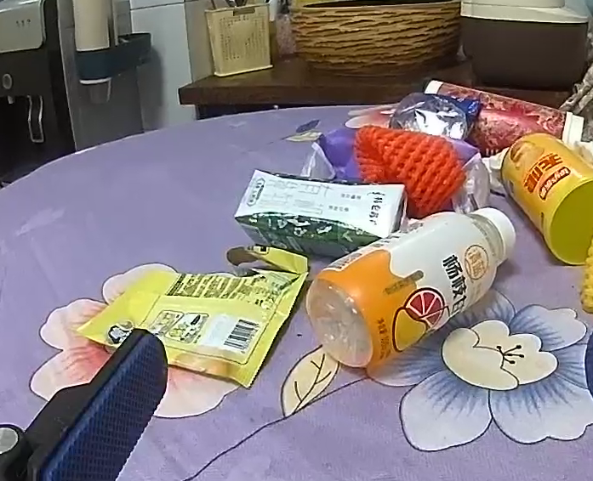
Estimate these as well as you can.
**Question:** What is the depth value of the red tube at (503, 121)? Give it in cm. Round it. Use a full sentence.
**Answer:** Along the camera's viewing axis, the red tube at (503, 121) is 46 centimetres out.

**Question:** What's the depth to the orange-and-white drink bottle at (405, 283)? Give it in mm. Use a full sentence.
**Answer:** From where the picture was taken, the orange-and-white drink bottle at (405, 283) is about 259 millimetres away.

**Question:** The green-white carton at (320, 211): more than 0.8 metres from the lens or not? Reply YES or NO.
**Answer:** NO

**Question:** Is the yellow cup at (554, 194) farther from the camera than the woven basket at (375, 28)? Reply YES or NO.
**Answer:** NO

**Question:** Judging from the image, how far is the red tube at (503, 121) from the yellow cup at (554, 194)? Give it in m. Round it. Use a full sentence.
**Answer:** A string stretched from the red tube at (503, 121) to the yellow cup at (554, 194) would measure 0.16 metres.

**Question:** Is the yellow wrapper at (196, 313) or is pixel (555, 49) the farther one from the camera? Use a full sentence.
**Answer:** For the yellow wrapper at (196, 313) versus pixel (555, 49), the deeper object is pixel (555, 49).

